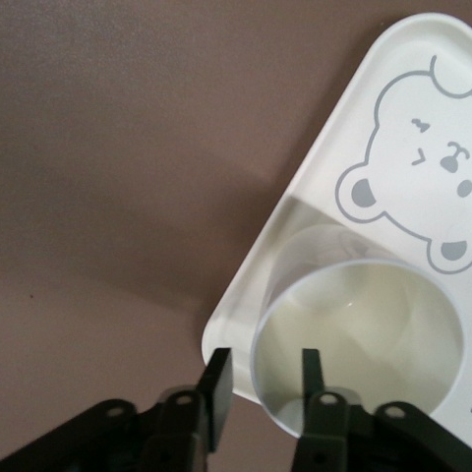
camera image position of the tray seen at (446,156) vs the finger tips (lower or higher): higher
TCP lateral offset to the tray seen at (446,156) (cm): right by 9
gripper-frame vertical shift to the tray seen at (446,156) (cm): up by 10
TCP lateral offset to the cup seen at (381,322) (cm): right by 6
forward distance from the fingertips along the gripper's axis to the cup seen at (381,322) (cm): 3
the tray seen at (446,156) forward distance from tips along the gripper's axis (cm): 4
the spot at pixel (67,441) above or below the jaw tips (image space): below
